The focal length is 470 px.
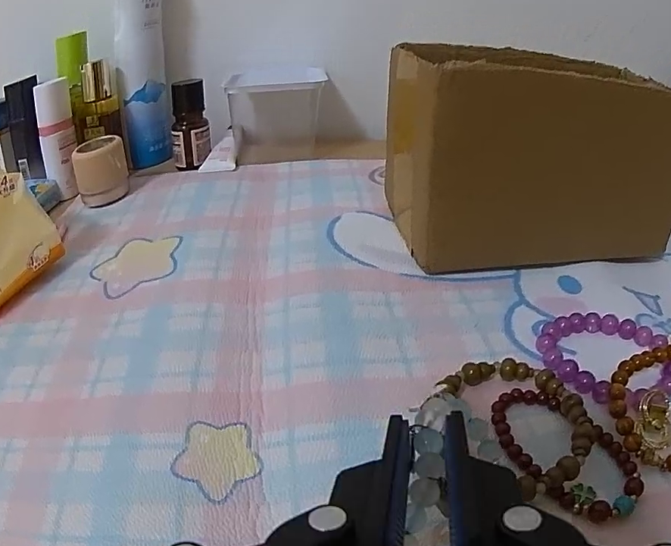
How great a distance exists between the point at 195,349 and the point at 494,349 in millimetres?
137

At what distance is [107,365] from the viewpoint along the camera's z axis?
0.198 m

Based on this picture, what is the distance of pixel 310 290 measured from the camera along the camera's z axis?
0.797ft

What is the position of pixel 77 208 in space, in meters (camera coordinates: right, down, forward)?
(-0.225, -0.058, 0.356)

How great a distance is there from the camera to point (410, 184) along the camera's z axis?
0.251 m

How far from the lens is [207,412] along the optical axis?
17.5 centimetres

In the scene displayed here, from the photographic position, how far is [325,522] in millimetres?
73

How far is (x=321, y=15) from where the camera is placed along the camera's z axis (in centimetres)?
42.2

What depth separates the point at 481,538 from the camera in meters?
0.068

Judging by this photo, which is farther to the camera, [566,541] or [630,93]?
[630,93]

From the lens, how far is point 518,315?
0.732 ft

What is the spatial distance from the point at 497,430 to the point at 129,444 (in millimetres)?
143

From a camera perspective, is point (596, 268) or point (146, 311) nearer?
point (146, 311)

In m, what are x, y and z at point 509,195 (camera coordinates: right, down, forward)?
(0.088, -0.042, 0.226)

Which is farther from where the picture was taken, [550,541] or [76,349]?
[76,349]

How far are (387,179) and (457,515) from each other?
0.263 metres

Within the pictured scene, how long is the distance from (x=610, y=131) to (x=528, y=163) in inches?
2.02

